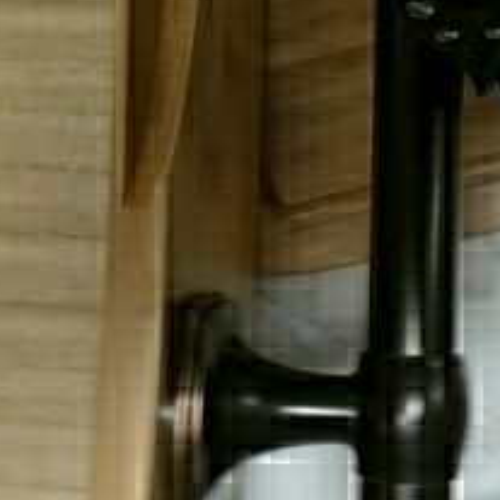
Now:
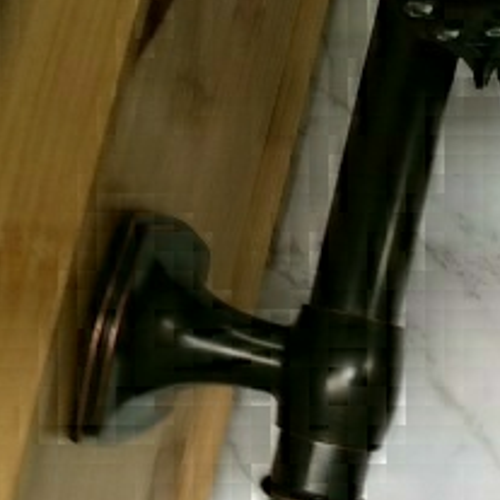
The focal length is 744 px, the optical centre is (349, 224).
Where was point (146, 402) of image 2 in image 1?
moved
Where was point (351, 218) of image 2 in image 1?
moved
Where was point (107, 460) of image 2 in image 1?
out of view
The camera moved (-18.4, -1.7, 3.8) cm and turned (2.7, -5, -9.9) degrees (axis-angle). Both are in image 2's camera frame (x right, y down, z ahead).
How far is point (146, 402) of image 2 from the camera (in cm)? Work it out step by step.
Same point in image 1: it moved, so can't triangulate
Depth ≈ 15.5 cm
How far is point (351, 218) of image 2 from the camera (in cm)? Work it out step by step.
Same point in image 1: it moved, so can't triangulate
Depth ≈ 15.5 cm
